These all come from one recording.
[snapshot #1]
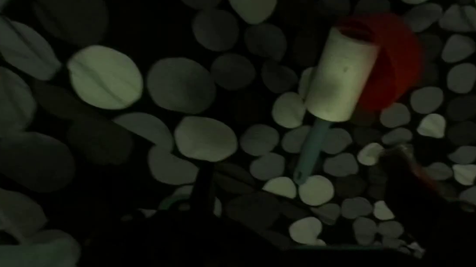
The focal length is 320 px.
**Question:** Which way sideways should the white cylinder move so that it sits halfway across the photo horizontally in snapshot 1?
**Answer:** left

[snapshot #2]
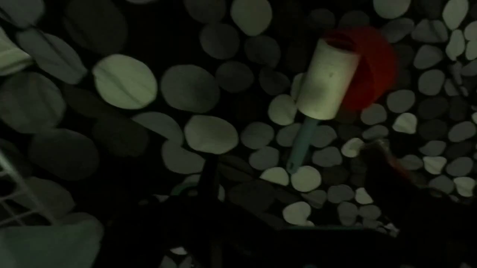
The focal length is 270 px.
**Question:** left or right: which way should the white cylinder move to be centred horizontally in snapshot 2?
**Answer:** left

